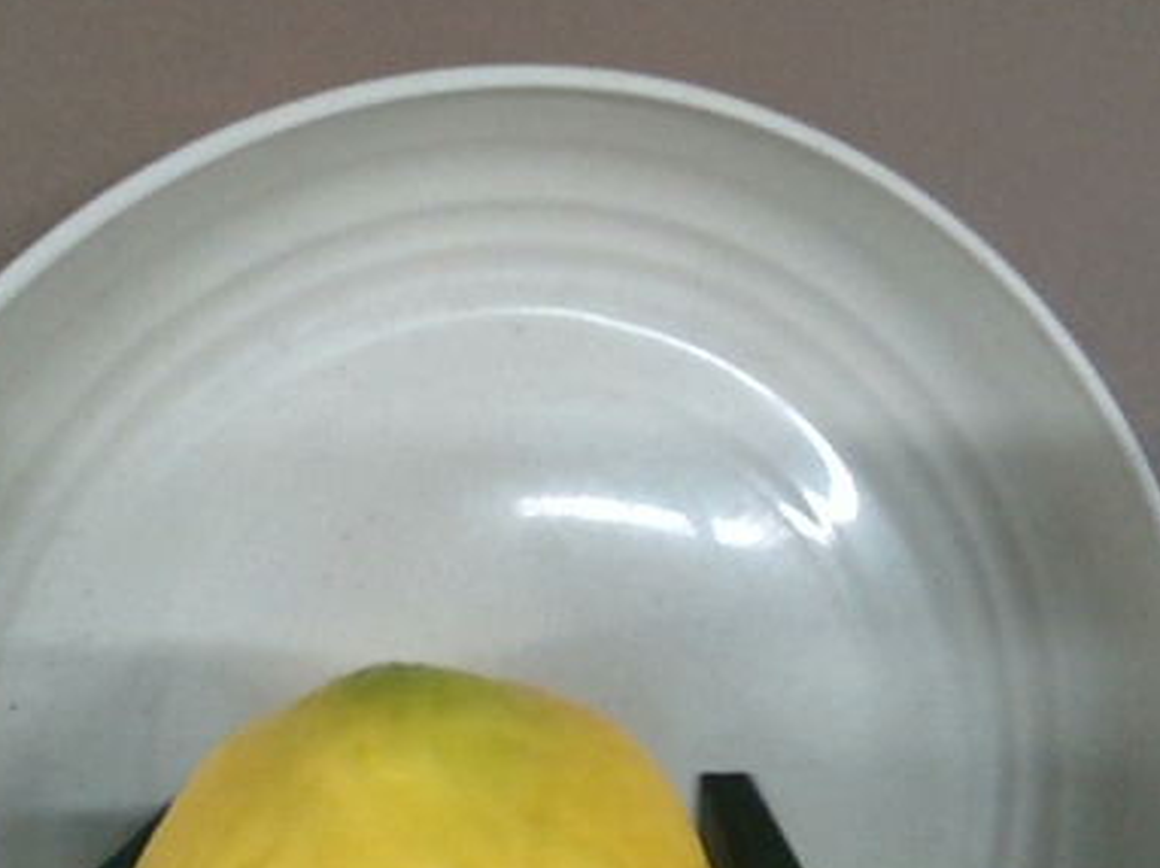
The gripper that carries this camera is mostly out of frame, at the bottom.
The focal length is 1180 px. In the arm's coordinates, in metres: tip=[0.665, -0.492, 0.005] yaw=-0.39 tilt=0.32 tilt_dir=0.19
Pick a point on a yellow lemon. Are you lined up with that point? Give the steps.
Yellow lemon: pixel (417, 866)
Spot straight below the gripper: (476, 852)
Gap right in the image ~ -0.017 m
Gap up in the image ~ 0.017 m
Image right, in the arm's axes = (cos(yaw), sin(yaw)) = (cos(-0.39), sin(-0.39)) = (0.925, -0.380)
Image up, in the arm's axes = (-sin(yaw), cos(yaw)) = (0.380, 0.925)
Move = gap right * image right + gap up * image up = -0.017 * (0.925, -0.380) + 0.017 * (0.380, 0.925) = (-0.009, 0.022) m
Goal = tip + move = (0.665, -0.492) + (-0.009, 0.022) = (0.656, -0.470) m
Distance to move = sqrt((-0.009)**2 + 0.022**2) = 0.024 m
Lined up (within 0.02 m)? 0.024 >= 0.02, so no
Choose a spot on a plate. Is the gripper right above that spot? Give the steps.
Plate: pixel (481, 338)
Spot straight below the gripper: (476, 852)
Gap right in the image ~ 0.001 m
Gap up in the image ~ 0.073 m
Image right, in the arm's axes = (cos(yaw), sin(yaw)) = (cos(-0.39), sin(-0.39)) = (0.925, -0.380)
Image up, in the arm's axes = (-sin(yaw), cos(yaw)) = (0.380, 0.925)
Move = gap right * image right + gap up * image up = 0.001 * (0.925, -0.380) + 0.073 * (0.380, 0.925) = (0.029, 0.067) m
Goal = tip + move = (0.665, -0.492) + (0.029, 0.067) = (0.694, -0.425) m
Distance to move = sqrt(0.029**2 + 0.067**2) = 0.073 m
Lined up (within 0.02 m)? 0.073 >= 0.02, so no
